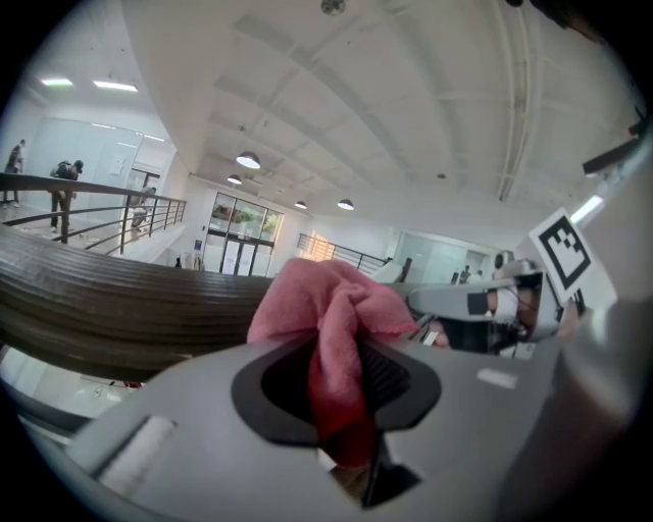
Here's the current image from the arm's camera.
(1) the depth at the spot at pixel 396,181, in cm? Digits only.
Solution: 466.8
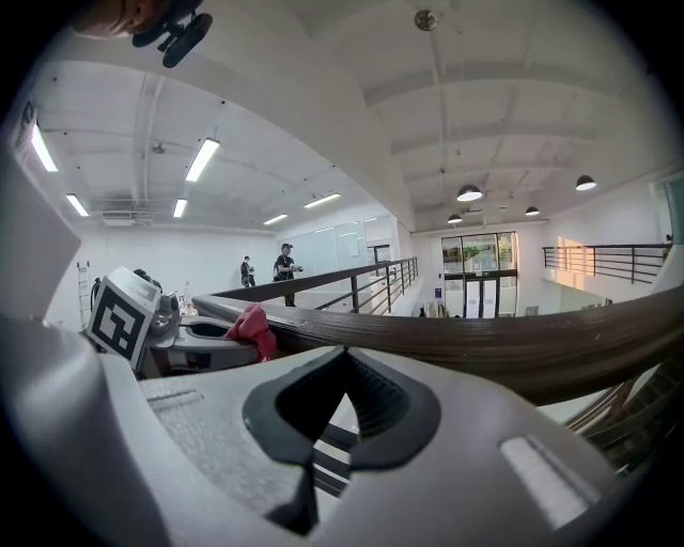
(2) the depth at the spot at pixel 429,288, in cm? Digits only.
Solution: 677.9
